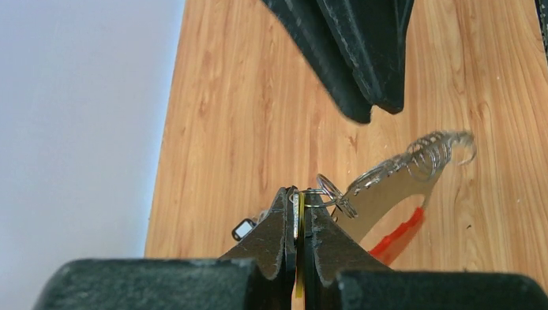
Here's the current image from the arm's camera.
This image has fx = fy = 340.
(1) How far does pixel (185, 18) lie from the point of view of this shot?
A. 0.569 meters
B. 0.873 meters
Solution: B
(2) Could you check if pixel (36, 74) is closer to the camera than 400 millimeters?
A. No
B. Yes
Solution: A
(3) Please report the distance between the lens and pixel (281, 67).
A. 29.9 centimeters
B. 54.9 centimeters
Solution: B
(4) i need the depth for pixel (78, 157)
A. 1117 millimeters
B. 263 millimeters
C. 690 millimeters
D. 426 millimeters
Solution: C
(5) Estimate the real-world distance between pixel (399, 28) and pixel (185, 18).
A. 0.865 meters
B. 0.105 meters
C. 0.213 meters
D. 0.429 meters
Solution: A
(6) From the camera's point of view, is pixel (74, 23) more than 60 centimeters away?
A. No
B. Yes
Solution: B
